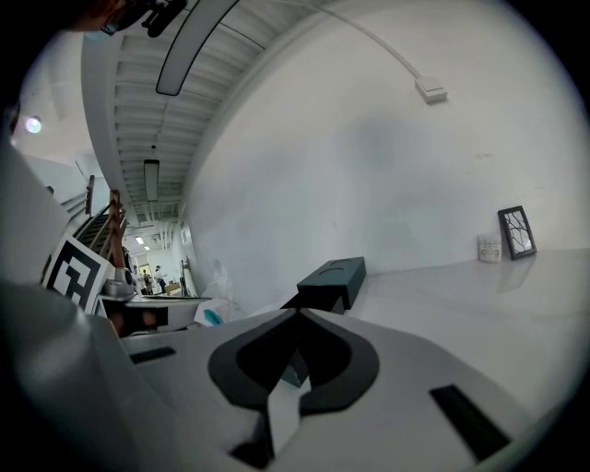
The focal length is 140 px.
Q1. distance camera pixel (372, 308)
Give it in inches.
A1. 11.4

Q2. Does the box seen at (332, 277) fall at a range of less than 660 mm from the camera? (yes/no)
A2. yes

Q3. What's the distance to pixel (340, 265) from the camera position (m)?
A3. 0.464

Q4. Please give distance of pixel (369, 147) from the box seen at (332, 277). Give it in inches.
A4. 18.0

